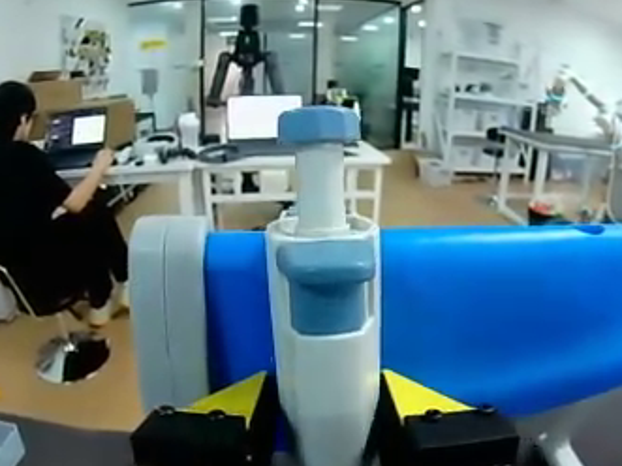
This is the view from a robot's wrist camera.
What is the depth value of the spot at pixel (235, 81)?
a: 5.81 metres b: 2.90 metres c: 2.05 metres d: 4.11 metres
b
Which is closer to the camera if you compare the spot at pixel (297, 284) and the spot at pixel (468, 320)?
a: the spot at pixel (468, 320) b: the spot at pixel (297, 284)
b
The spot at pixel (468, 320) to the spot at pixel (297, 284), how far?
a: 0.06 metres b: 0.03 metres c: 0.13 metres
a
So how far away from us is the spot at pixel (171, 203) in this picture?
a: 1.63 metres b: 7.26 metres c: 15.31 metres d: 3.45 metres
d
checking depth order, the spot at pixel (76, 170) or the spot at pixel (113, 57) nearer the camera?
a: the spot at pixel (113, 57) b: the spot at pixel (76, 170)
b
Please compute the straight-line distance between the spot at pixel (113, 57) and the spot at pixel (171, 203).
a: 2.56 metres b: 1.38 metres
a
Can you tell how far the spot at pixel (547, 203) is from the camera?
a: 16.01 metres b: 8.70 metres c: 2.57 metres d: 4.72 metres
c
